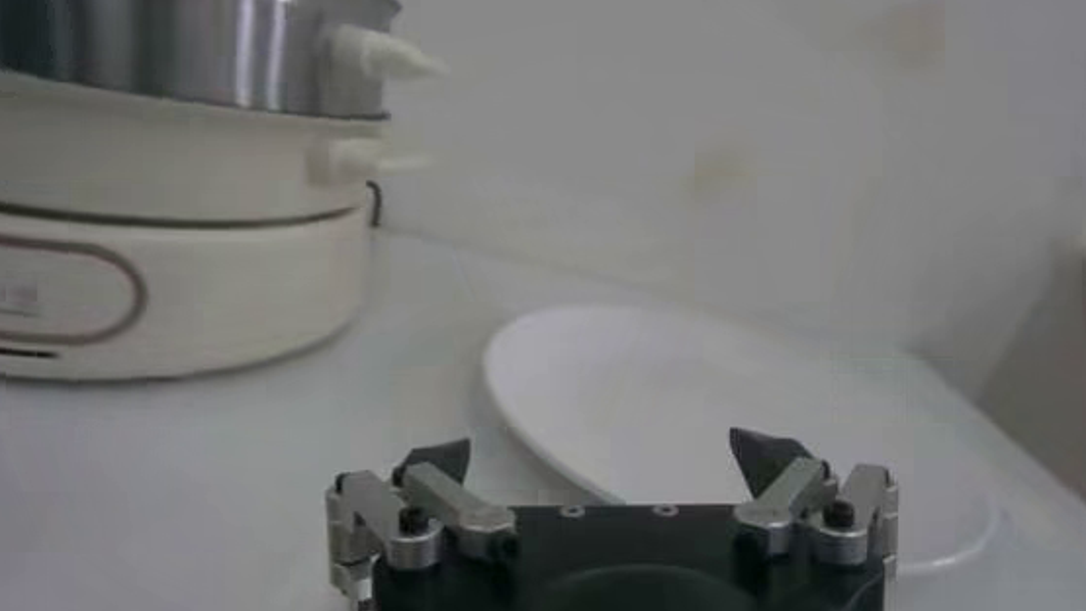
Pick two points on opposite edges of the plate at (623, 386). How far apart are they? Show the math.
Physical size ≈ 29.8 cm
Edges: (485, 363), (983, 485)
Size in pixels = sqrt((983 - 485)^2 + (485 - 363)^2) = 513 px
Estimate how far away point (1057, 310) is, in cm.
70.0
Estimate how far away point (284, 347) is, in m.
0.384
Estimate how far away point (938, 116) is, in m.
0.659
